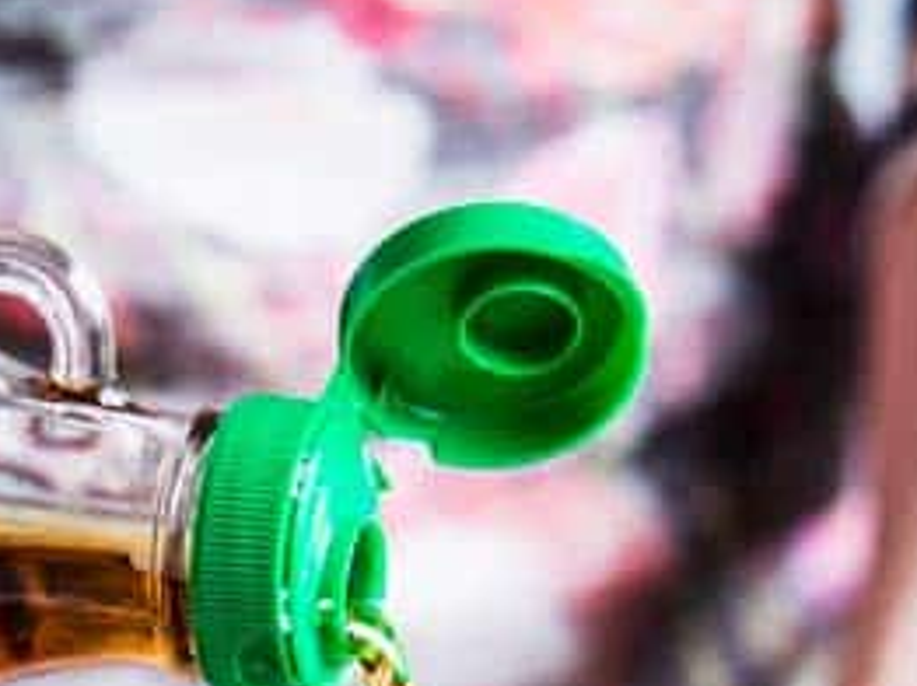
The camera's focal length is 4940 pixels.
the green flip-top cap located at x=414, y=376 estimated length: 6.2 centimetres
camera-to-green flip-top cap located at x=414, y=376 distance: 54.3 centimetres
